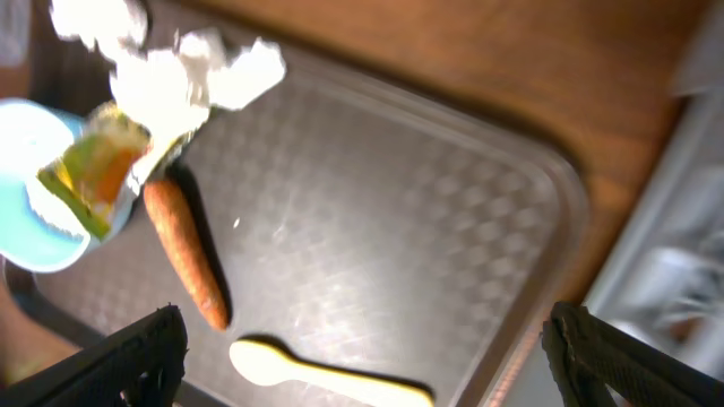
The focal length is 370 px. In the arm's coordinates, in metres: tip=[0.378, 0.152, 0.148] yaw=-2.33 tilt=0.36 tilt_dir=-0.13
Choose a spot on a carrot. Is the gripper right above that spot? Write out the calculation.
Carrot: at (166, 207)
Going straight down, the gripper lands at: (410, 223)
Error right in the picture ≈ -0.170 m
Error up in the picture ≈ 0.008 m
Picture right, in the arm's axes = (cos(yaw), sin(yaw)) = (cos(-2.33), sin(-2.33)) = (-0.688, -0.725)
Picture up, in the arm's axes = (-sin(yaw), cos(yaw)) = (0.725, -0.688)
Move = error right · picture right + error up · picture up = -0.170 · (-0.688, -0.725) + 0.008 · (0.725, -0.688) = (0.123, 0.118) m
Target = tip + move = (0.378, 0.152) + (0.123, 0.118) = (0.501, 0.270) m
Distance to move = √(0.123² + 0.118²) = 0.170 m
Lined up (within 0.02 m)? 0.170 ≥ 0.02, so no
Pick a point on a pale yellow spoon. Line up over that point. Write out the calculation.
Pale yellow spoon: at (265, 365)
Going straight down, the gripper lands at: (410, 223)
Error right in the picture ≈ -0.109 m
Error up in the picture ≈ -0.117 m
Picture right, in the arm's axes = (cos(yaw), sin(yaw)) = (cos(-2.33), sin(-2.33)) = (-0.688, -0.725)
Picture up, in the arm's axes = (-sin(yaw), cos(yaw)) = (0.725, -0.688)
Move = error right · picture right + error up · picture up = -0.109 · (-0.688, -0.725) + (-0.117) · (0.725, -0.688) = (-0.010, 0.160) m
Target = tip + move = (0.378, 0.152) + (-0.010, 0.160) = (0.368, 0.312) m
Distance to move = √((-0.010)² + 0.160²) = 0.160 m
Lined up before moving (within 0.02 m)? 0.160 ≥ 0.02, so no
